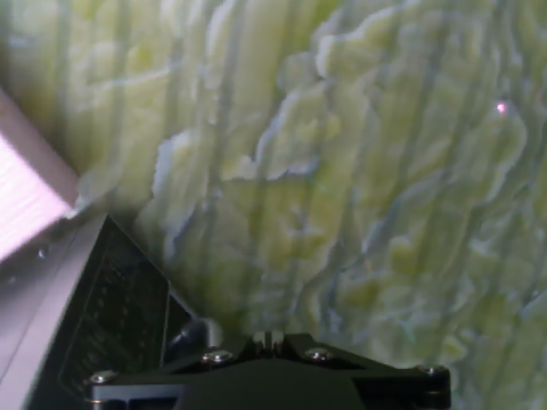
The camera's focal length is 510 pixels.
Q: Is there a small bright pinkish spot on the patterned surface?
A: Yes, toward the upper right.
Q: How far off is the surface at [441, 210] from the point near [99, 336] in centimeters?
A: ~31.1 centimeters
Q: What's the camera's distance to the point near [99, 336] in centimeters?
A: 28.4 centimeters.
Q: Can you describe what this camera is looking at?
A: Most of the view is a mottled yellow-green surface with pale, wavy, vein-like edges, like a stone or marble pattern, crossed by soft darker stripes. On the left is an angular object with a dark panel and a greyish side, with a bright pinkish-white area above it. Part of a black gripper with metal screws shows along the bottom edge.
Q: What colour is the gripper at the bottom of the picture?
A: Black
